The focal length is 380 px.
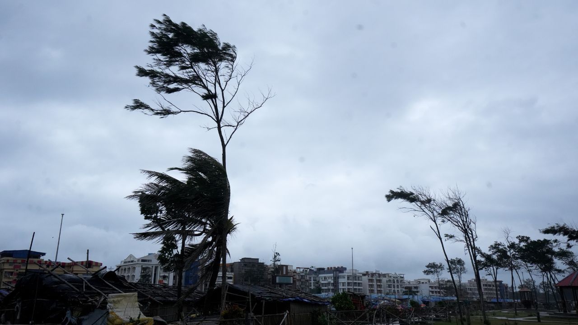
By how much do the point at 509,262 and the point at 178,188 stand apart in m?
52.0

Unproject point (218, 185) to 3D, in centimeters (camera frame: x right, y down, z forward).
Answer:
(-298, 97, 1627)

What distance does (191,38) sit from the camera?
57.8 ft

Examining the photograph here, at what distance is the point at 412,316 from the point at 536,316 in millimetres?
17850

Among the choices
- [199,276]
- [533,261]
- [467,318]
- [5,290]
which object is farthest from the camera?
[533,261]

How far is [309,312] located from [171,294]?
28.1ft

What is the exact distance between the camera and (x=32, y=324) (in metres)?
11.6

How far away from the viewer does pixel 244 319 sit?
51.5 ft

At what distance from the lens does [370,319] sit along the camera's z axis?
25.8m

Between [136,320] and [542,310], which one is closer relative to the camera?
[136,320]

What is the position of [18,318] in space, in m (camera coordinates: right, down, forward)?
(-10.73, 6.17, 15.20)

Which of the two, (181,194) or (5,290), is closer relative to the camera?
(181,194)

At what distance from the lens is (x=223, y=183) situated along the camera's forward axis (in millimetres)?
16312

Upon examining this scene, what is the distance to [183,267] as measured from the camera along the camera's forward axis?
15406 mm

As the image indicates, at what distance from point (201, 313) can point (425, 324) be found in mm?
18176

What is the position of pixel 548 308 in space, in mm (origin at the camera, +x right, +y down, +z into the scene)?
(35009, 19740, 51656)

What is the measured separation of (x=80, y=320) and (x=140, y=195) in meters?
5.15

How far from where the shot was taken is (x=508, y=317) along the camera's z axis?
120 ft

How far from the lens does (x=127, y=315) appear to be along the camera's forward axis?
46.5ft

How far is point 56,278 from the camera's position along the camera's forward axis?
16.0 m

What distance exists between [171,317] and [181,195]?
9.66 m

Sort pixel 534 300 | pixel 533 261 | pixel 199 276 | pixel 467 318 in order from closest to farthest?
pixel 199 276 → pixel 467 318 → pixel 533 261 → pixel 534 300

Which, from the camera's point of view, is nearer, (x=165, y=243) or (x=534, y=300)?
(x=165, y=243)
